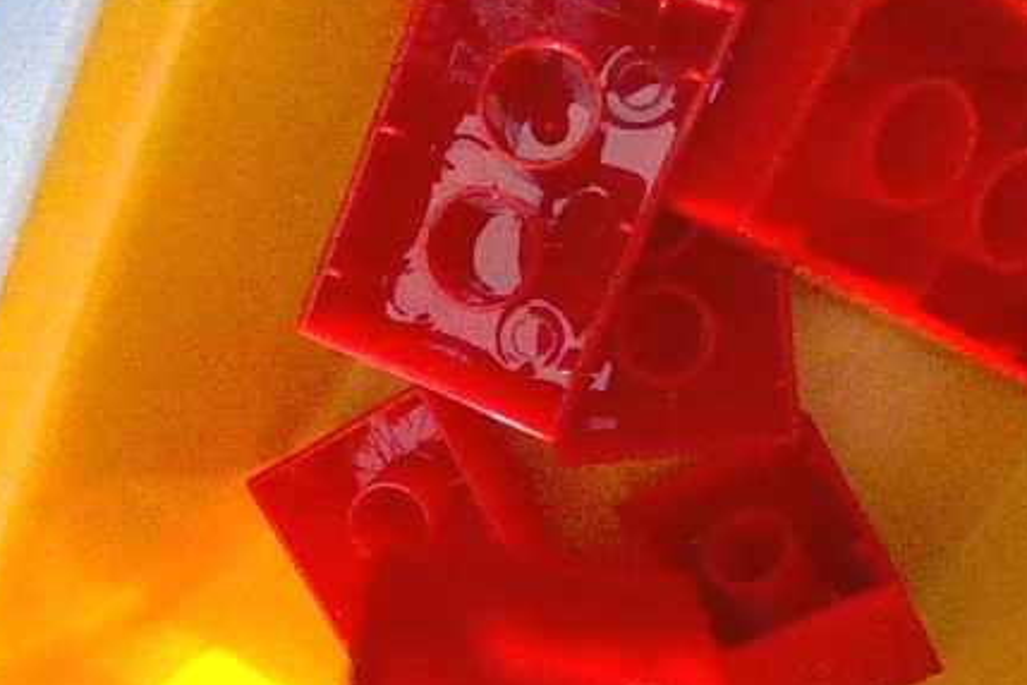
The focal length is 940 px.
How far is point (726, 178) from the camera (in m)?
0.097
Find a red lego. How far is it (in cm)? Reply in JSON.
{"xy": [415, 477], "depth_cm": 13.5}
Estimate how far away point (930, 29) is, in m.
0.092
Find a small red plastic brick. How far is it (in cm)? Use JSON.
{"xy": [922, 137], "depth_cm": 9.6}
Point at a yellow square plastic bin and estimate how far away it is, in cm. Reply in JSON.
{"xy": [108, 647], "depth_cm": 12.5}
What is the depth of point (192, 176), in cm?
8.4
